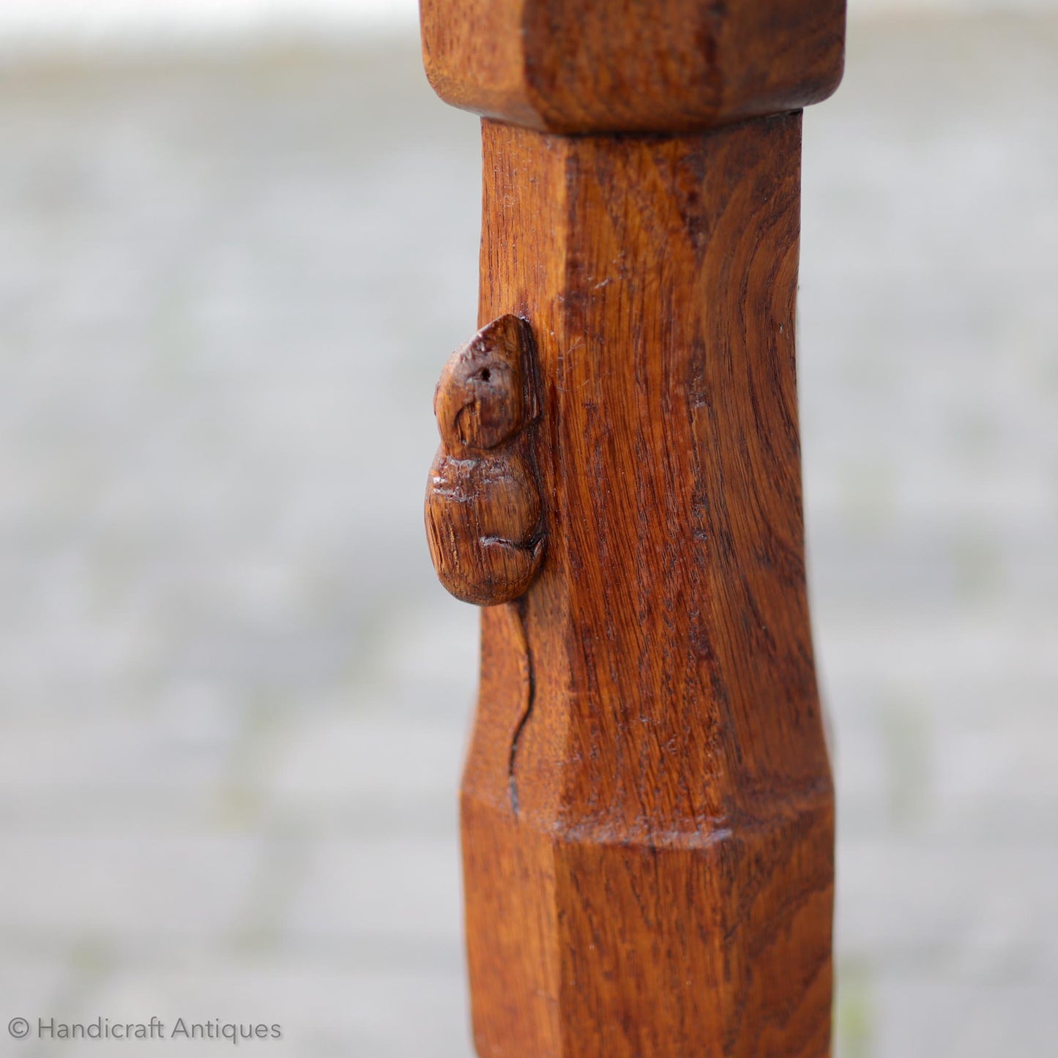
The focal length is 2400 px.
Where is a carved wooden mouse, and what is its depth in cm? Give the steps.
Position in the image: (487, 468)
Edges: (482, 605), (494, 320)
Size in the image = √((494 - 482)² + (605 - 320)²) = 285 px
Real size ≈ 4.7 cm
Distance = focal length · real size / size in the image = 2400 · 4.7 / 285 = 39.6 cm
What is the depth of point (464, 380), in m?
0.39
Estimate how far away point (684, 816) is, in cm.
40.8
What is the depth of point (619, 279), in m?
0.38
